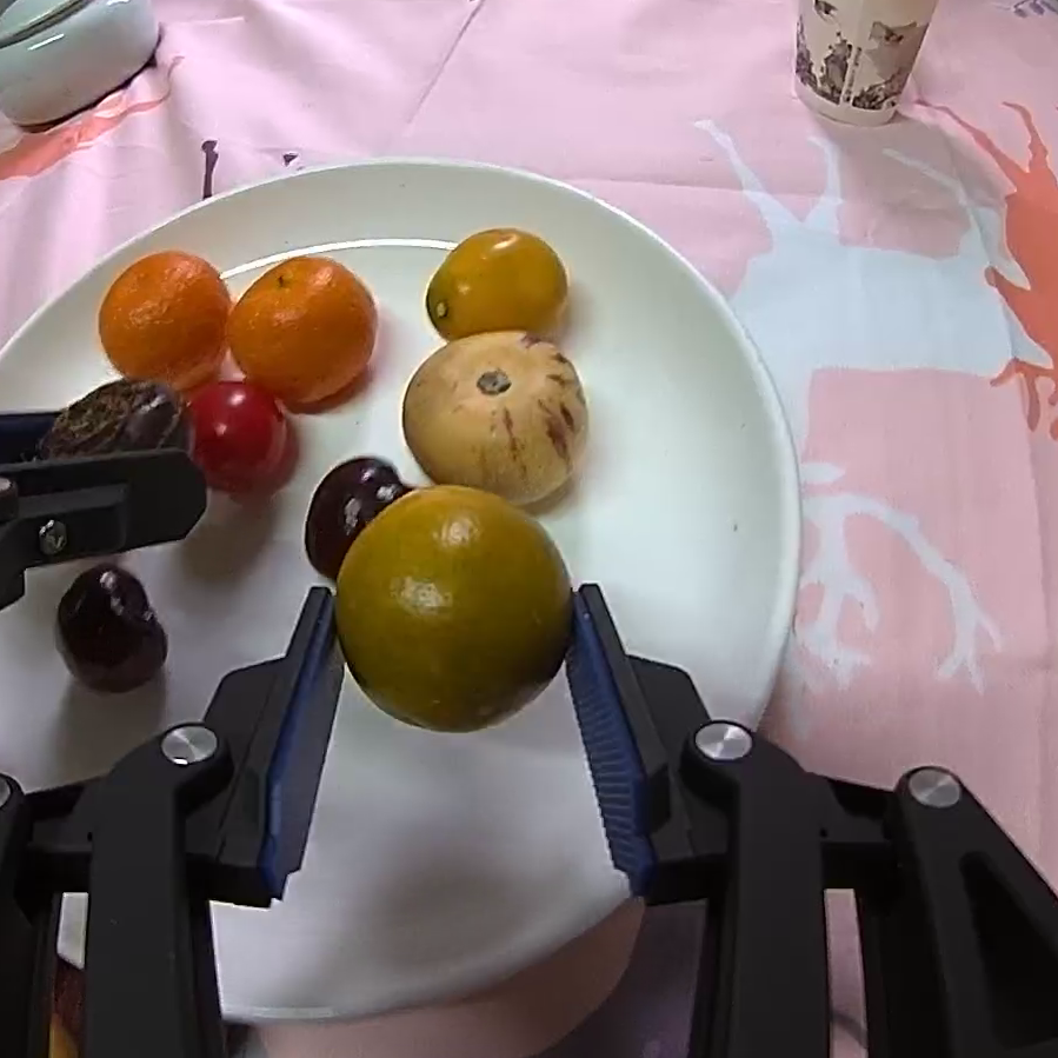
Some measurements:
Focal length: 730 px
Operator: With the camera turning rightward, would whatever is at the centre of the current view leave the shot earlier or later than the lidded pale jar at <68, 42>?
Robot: Later
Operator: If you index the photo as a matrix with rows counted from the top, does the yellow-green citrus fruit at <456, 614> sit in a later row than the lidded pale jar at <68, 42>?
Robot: Yes
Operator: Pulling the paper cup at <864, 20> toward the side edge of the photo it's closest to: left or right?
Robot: Right
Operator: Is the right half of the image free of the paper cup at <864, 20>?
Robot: No
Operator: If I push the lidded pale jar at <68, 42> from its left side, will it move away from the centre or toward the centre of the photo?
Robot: Toward the centre
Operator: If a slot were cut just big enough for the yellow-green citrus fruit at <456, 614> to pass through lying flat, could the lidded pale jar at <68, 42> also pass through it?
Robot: No
